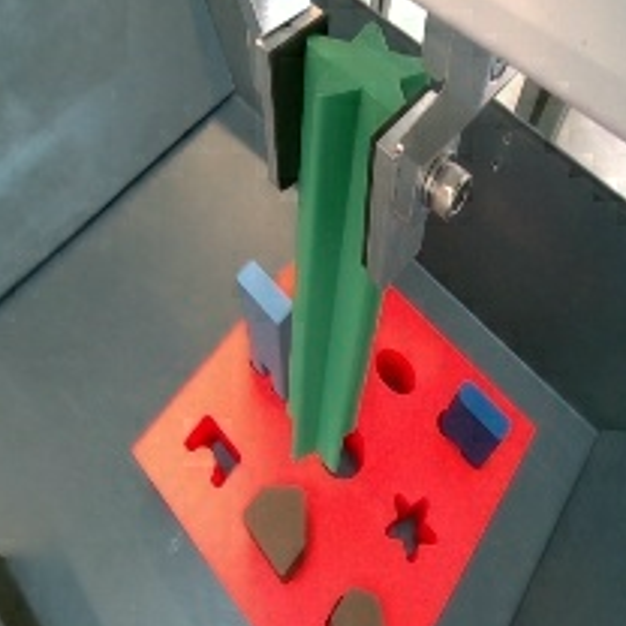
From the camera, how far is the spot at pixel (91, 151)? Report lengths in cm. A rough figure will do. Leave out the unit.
51
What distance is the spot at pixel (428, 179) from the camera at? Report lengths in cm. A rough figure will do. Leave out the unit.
10
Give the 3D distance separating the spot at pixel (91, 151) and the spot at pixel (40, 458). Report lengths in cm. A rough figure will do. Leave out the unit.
24
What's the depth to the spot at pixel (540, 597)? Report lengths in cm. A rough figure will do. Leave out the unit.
37
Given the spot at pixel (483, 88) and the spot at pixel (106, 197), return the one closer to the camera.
spot at pixel (483, 88)
